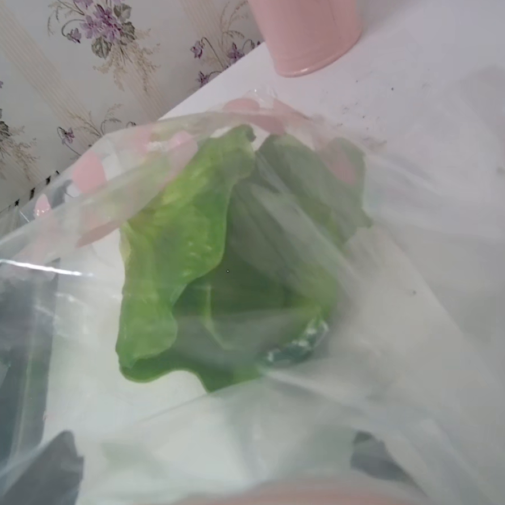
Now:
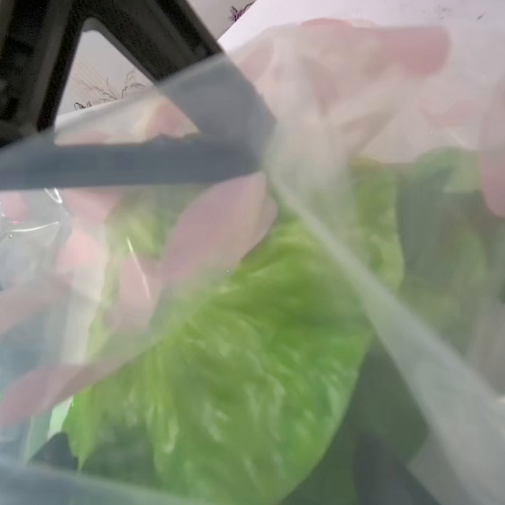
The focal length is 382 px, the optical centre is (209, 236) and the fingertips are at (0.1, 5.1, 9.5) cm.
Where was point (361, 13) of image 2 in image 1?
[290, 98]
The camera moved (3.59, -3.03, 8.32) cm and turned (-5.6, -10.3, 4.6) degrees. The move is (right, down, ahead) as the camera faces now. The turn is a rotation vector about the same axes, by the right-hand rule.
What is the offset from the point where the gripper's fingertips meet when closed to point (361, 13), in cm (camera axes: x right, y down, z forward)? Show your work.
In image 1: (290, 98)
Lens distortion: small
Without the rotation = (290, 98) rotated by (5.6, 10.3, -4.6) degrees = (356, 35)
Parallax in y = 35 - 13 = 22 px
Pixels from centre = 35 - 236 = -201 px
Depth = (focal length · move down - pixels from centre · move ahead) / parallax = (382 · (-3.03) - (-201) · 8.32) / 22 = (-1157.46 - (-1672.32)) / 22 = 514.86 / 22 = 23.4 cm
Right of the camera ≈ 9.3 cm
Down from the camera ≈ -12.7 cm
From the fingertips = (right, down, depth) - fingertips = (9.3, -12.7, 23.4) - (0.1, 5.1, 9.5) = (9.2, -17.8, 13.9) cm
Between the fingers? no
